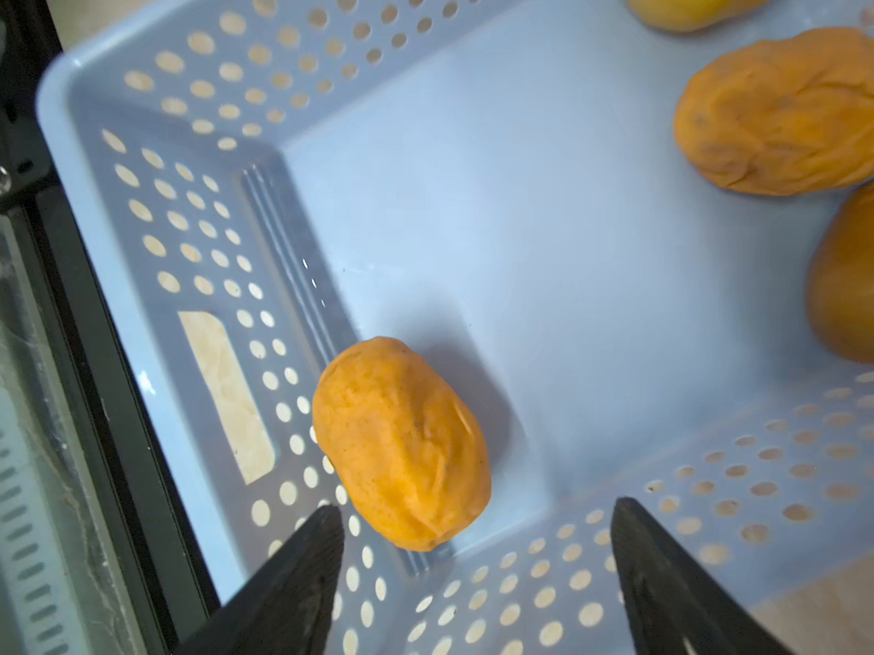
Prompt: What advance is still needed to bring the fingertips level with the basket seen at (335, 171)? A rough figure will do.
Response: Roughly 0.16 metres.

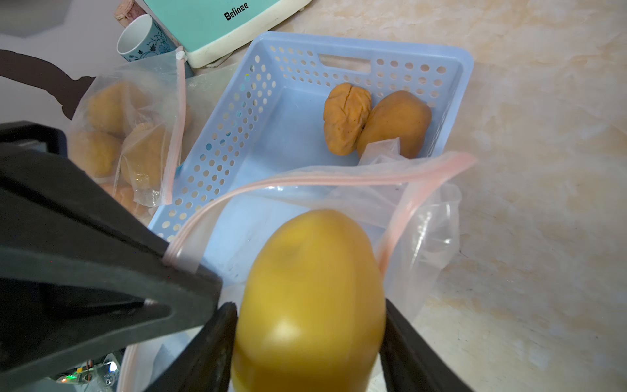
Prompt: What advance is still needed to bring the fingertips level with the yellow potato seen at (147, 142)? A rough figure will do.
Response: Roughly 0.21 metres.

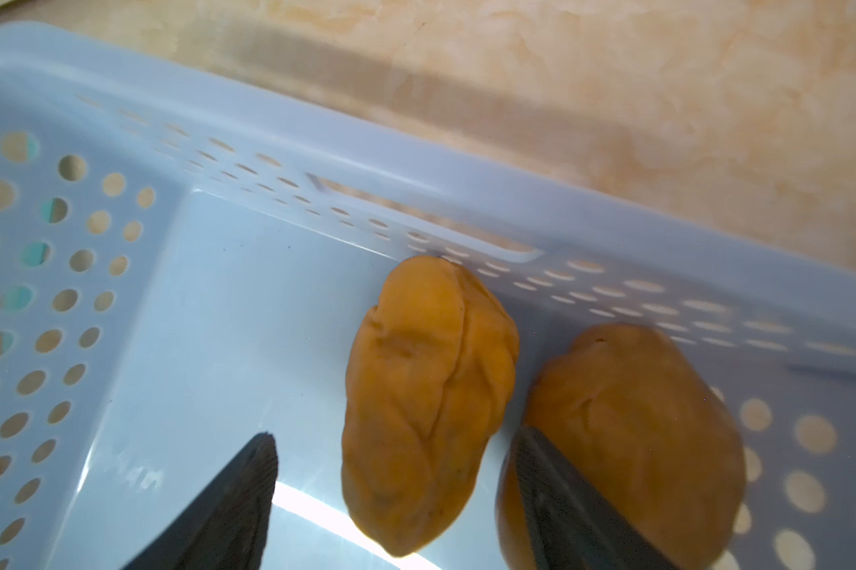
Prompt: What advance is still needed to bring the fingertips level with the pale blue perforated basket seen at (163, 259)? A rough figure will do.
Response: Roughly 0.08 metres.

